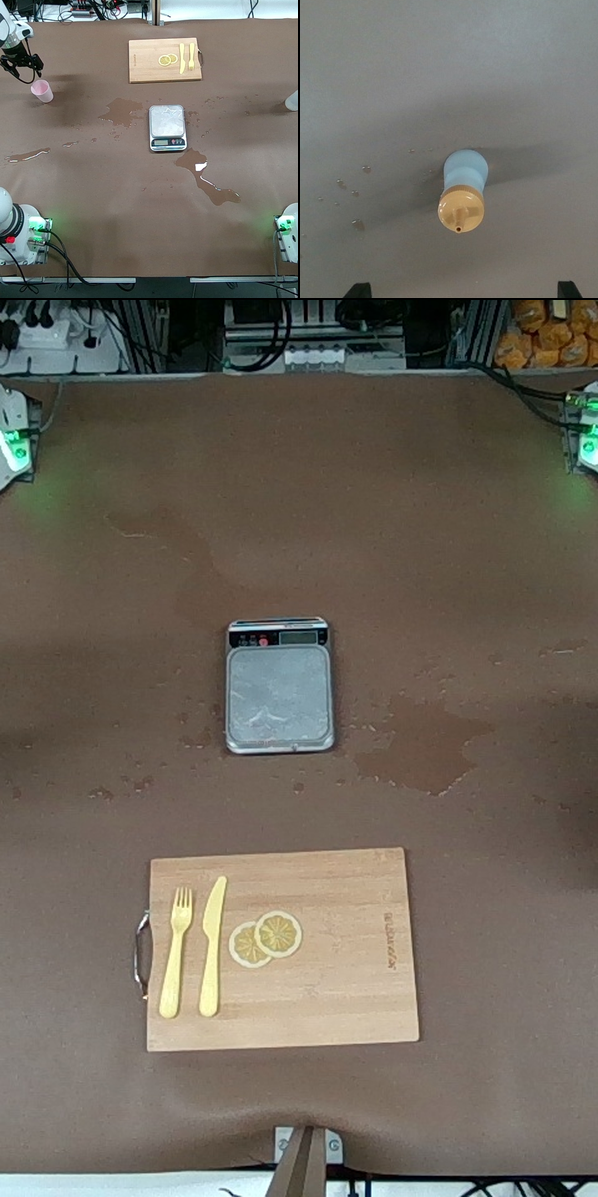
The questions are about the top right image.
With 10 cm more along my pointing direction, would I still be short of the bottle near (463, 189)?
Options: No | Yes
=> Yes
Is the tool tip left of the bottle near (463, 189)?
Options: Yes | No
=> No
